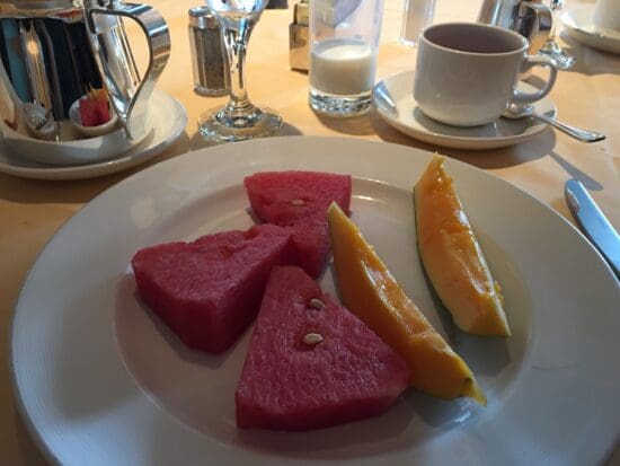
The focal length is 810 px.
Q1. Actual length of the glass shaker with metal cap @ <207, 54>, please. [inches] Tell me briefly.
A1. The estimate for the length of the glass shaker with metal cap @ <207, 54> is 3.0 inches.

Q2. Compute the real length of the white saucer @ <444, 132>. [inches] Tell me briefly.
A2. The real-world length of the white saucer @ <444, 132> comes to approximately 5.4 inches.

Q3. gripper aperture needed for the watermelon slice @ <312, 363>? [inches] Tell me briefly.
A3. The watermelon slice @ <312, 363> is approximately 3.0 inches in width.

